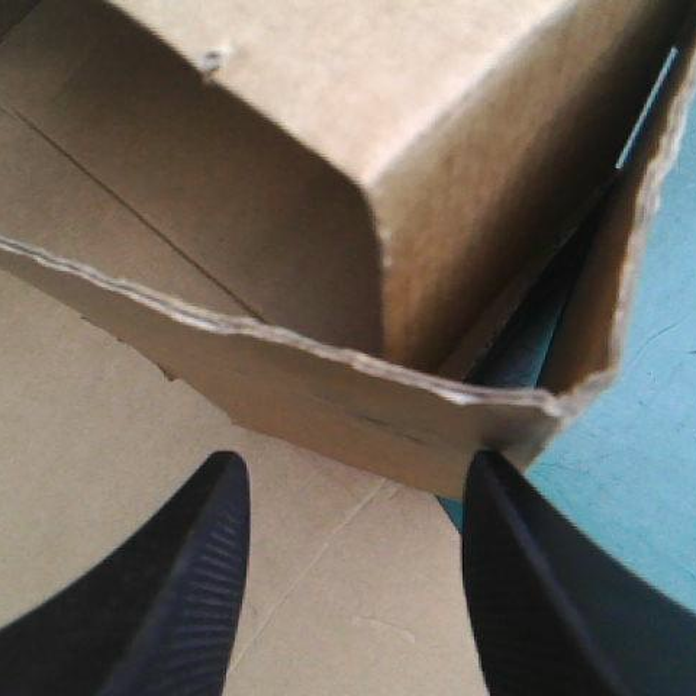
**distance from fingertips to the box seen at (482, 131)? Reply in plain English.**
The box seen at (482, 131) sits 2.5 inches from the gripper's fingertips.

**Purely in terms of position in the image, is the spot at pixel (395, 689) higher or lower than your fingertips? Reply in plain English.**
In the image, the spot at pixel (395, 689) appears lower than the fingertips.

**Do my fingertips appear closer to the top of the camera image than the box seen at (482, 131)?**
No.

